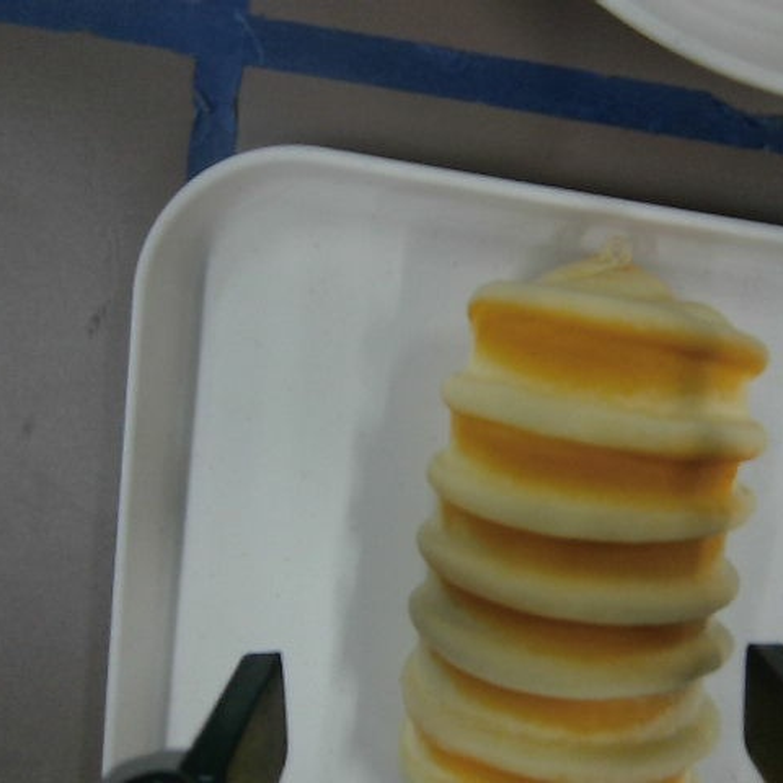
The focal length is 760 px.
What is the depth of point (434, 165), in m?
0.163
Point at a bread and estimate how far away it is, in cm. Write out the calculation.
Pixel: (597, 491)
Endpoints: (438, 501), (725, 548)
Span in the image = sqrt((725 - 438)^2 + (548 - 501)^2) = 291 px
True span: about 5.6 cm
Distance = focal length * true span / span in the image = 760 * 5.6 / 291 = 14.6 cm
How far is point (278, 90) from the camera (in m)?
0.159
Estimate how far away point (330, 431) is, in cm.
17.4
